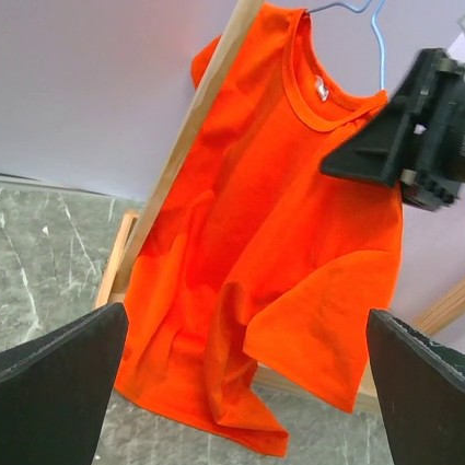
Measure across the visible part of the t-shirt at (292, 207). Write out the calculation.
True size ~ 45.2 cm
Edges: (208, 430), (339, 87)
Apparent size = sqrt((339 - 208)**2 + (430 - 87)**2) = 367 px
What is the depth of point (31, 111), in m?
0.642
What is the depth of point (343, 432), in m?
0.692
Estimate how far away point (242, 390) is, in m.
0.624
